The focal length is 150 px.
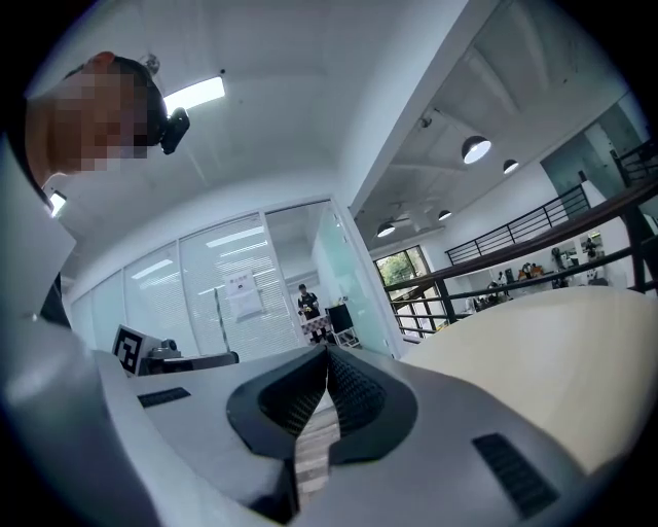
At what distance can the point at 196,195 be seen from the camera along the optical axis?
61.99 inches

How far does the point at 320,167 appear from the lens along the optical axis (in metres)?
2.042

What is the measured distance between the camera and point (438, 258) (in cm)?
576.9

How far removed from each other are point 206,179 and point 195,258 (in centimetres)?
111.9

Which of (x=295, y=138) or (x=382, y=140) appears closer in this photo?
(x=382, y=140)

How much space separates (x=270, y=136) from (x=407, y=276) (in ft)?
19.977

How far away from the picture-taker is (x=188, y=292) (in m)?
1.297

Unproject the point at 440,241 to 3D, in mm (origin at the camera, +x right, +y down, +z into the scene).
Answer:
(4814, -1032, 5979)

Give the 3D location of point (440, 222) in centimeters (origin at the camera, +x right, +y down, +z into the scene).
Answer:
(467.4, -179.2, 572.3)

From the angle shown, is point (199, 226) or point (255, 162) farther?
point (255, 162)

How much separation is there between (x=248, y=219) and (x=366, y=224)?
12.581 feet

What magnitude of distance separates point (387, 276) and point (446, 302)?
4682mm

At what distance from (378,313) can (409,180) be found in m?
4.144

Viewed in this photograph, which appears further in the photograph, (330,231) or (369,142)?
(330,231)

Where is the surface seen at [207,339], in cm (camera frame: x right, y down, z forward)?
(-125.0, 75.1, 124.0)

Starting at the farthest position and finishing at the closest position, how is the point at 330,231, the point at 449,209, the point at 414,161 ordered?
the point at 449,209, the point at 414,161, the point at 330,231

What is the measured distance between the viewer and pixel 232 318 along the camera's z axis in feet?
4.472

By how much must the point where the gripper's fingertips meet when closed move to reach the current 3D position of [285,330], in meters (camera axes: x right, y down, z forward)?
(-0.449, 0.609, 1.352)

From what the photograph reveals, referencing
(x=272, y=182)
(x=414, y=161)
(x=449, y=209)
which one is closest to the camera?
(x=272, y=182)

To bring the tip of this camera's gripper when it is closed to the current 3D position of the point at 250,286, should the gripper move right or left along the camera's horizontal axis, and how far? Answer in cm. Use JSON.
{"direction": "left", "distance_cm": 81.4}

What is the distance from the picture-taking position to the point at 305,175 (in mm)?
1962

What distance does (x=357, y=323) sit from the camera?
2.352m

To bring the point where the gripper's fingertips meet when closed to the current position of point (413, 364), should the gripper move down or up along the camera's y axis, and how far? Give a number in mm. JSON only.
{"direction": "down", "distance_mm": 346}

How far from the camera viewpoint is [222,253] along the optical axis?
1487mm

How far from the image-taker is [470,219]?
15.175 ft

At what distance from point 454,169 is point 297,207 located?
5.519m

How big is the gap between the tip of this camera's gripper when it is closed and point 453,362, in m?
0.600
